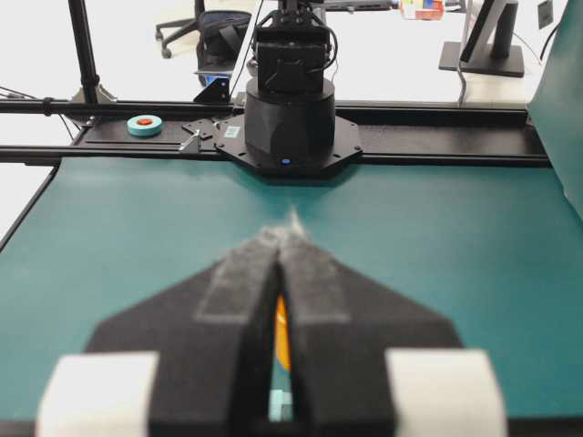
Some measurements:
Would you say the spot at pixel [208, 418] lies more than 37 millimetres from where the camera is? (yes/no)
Yes.
How much distance separates the camera from the spot at pixel [208, 225]?
694 millimetres.
i need the depth for the spot at pixel [427, 284]
605 millimetres.
What distance separates the tape roll near [144, 124] from the spot at pixel [485, 318]?
596 millimetres.
Compute the norm of the vector from the spot at pixel [480, 228] to the spot at pixel [427, 284].
137 millimetres.
Can you measure the spot at pixel [208, 225] to the spot at pixel [107, 243]?
115 millimetres.
If I'm looking through this camera, how far away is the tape roll near [144, 124]?
918 millimetres.
How far into the scene is the spot at pixel [480, 228], counting from the camera?
698 millimetres.
